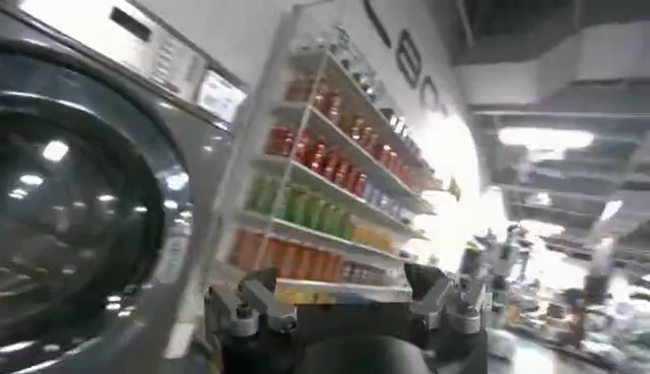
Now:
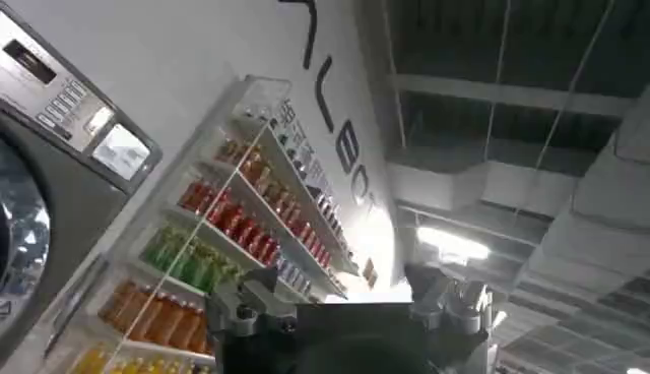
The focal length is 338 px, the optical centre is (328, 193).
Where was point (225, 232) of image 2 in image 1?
[313, 168]
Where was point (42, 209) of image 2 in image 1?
[177, 166]
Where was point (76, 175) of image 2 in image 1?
[192, 126]
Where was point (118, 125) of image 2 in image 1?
[210, 71]
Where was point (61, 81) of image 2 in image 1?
[157, 38]
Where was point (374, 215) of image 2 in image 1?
[448, 127]
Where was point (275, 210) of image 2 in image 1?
[353, 139]
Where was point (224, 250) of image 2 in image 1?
[316, 186]
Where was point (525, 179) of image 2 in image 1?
[634, 38]
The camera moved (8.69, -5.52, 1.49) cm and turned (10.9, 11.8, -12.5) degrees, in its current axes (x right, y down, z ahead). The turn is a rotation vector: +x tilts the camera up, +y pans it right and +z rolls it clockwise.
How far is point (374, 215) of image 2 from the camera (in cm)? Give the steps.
Same point in image 1: (448, 127)
Lens distortion: small
With the camera's turn undone = (448, 127) rotated by (-10.9, -11.8, 12.5) degrees = (377, 212)
Shift in x = 377 - 374 = 3 px, too small to triangulate
Depth ≈ 546.2 cm
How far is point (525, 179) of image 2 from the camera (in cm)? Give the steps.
Same point in image 1: (634, 38)
Lens distortion: small
With the camera's turn undone = (634, 38) rotated by (-10.9, -11.8, 12.5) degrees = (531, 175)
Shift in x = 531 - 525 = 6 px, too small to triangulate
Depth ≈ 463.5 cm
